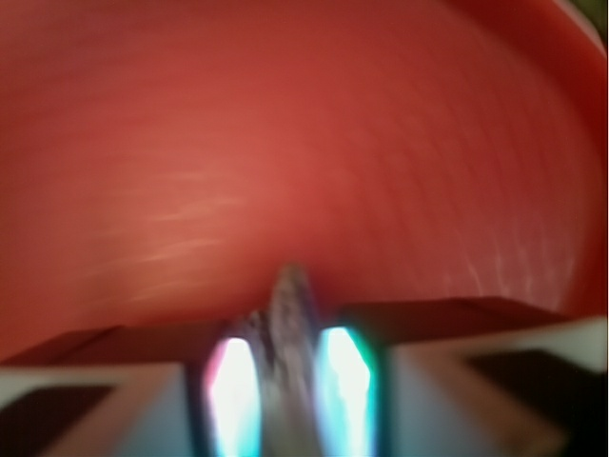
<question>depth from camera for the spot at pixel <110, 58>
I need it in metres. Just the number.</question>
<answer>0.09</answer>
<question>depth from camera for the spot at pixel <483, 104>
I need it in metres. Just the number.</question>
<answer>0.10</answer>
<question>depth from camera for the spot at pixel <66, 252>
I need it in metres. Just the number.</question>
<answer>0.08</answer>
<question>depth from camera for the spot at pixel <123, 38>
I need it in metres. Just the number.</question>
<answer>0.09</answer>
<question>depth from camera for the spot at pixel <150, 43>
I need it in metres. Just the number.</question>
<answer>0.09</answer>
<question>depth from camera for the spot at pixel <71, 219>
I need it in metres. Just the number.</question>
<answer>0.08</answer>
